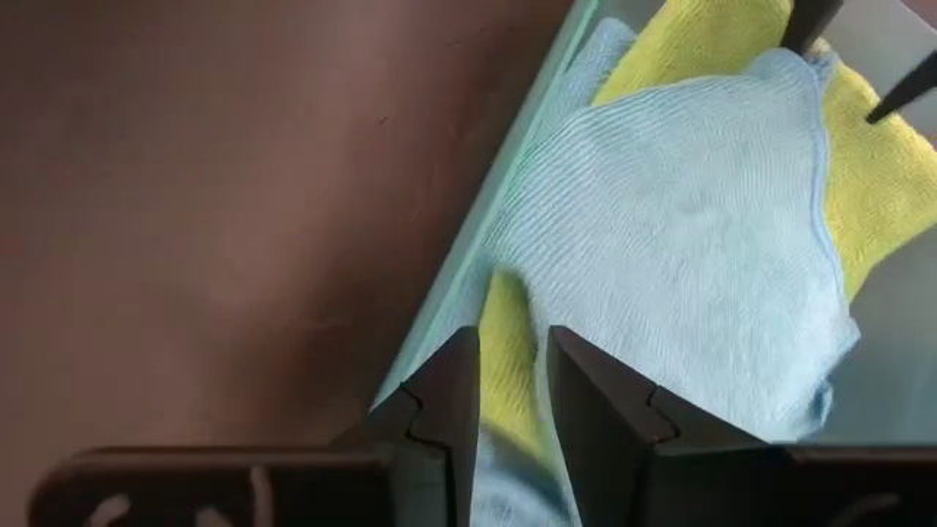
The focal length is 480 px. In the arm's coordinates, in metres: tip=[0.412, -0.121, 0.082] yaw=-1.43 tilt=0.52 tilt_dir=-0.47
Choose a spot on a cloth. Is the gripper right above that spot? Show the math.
Cloth: pixel (662, 236)
Where the gripper would land: (432, 330)
Gap right in the picture ≈ 0.072 m
Gap up in the picture ≈ 0.034 m
Picture right, in the arm's axes = (cos(yaw), sin(yaw)) = (cos(-1.43), sin(-1.43)) = (0.140, -0.990)
Picture up, in the arm's axes = (-sin(yaw), cos(yaw)) = (0.990, 0.140)
Move = gap right × picture right + gap up × picture up = 0.072 × (0.140, -0.990) + 0.034 × (0.990, 0.140) = (0.044, -0.067) m
New position = tip + move = (0.412, -0.121) + (0.044, -0.067) = (0.456, -0.188) m
Length of the move = √(0.044² + (-0.067)²) = 0.080 m
Lined up (within 0.02 m)? 0.080 ≥ 0.02, so no
